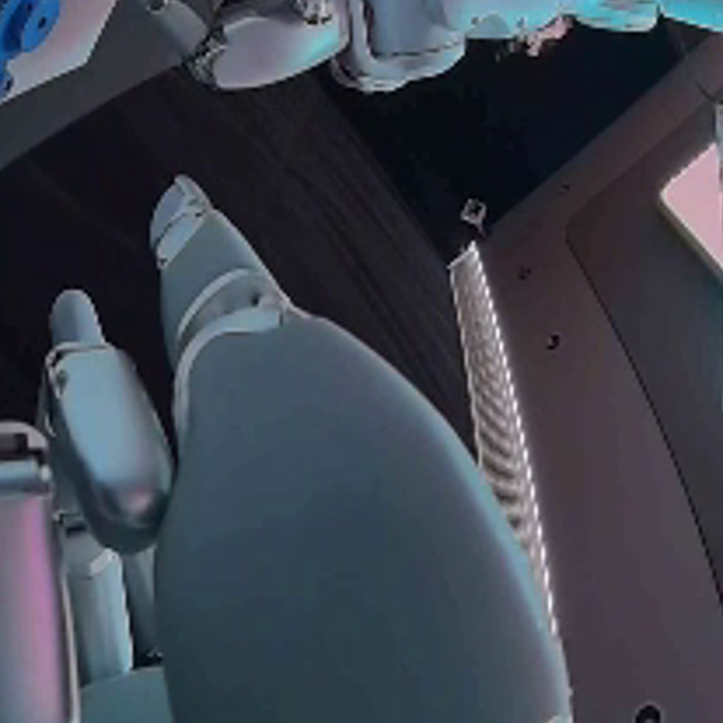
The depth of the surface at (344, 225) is 1.8 m.
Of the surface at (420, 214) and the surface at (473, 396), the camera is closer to the surface at (473, 396).
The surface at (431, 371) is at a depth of 2.1 m.
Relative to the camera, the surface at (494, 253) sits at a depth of 3.0 m.
